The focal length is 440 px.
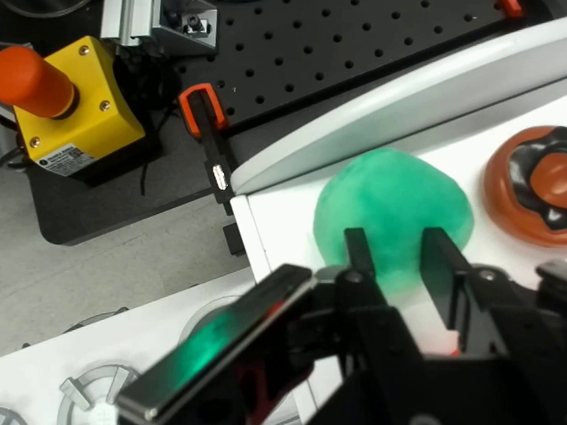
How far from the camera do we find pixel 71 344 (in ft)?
2.107

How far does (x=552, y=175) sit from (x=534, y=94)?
59 millimetres

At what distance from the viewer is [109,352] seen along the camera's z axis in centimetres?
63.2

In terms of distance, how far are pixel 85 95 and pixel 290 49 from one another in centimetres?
15.7

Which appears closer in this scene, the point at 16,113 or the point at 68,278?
the point at 16,113

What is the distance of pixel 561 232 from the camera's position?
18.8 centimetres

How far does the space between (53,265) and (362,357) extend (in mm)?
1237

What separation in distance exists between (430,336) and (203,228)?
0.951 m

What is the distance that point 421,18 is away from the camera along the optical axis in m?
0.346

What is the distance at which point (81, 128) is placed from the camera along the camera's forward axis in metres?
0.321

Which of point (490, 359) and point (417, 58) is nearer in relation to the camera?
point (490, 359)

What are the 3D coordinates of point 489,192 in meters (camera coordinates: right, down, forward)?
(0.100, -0.010, 0.206)

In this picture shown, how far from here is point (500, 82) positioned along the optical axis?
20.3 cm

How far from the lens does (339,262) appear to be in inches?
7.01

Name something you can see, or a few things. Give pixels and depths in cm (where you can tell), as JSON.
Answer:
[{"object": "green ball", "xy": [393, 186], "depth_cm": 16.8}, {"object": "curved panel", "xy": [447, 93], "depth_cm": 19.6}, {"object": "black ring", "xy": [561, 181]}]

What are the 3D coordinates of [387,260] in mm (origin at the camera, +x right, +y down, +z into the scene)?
(39, 18, 164)

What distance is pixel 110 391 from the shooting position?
1.992ft

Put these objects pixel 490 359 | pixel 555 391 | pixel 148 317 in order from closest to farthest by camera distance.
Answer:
pixel 555 391 → pixel 490 359 → pixel 148 317
